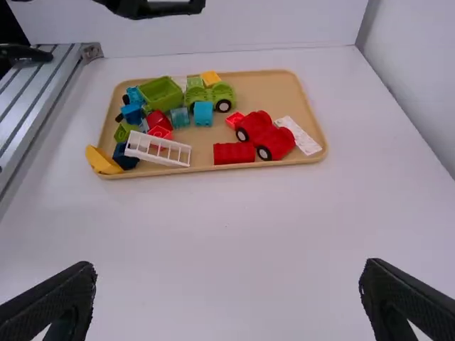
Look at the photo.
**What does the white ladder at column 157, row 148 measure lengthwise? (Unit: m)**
0.098 m or so.

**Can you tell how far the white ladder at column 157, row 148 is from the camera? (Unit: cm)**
It's roughly 44.1 cm from the lens.

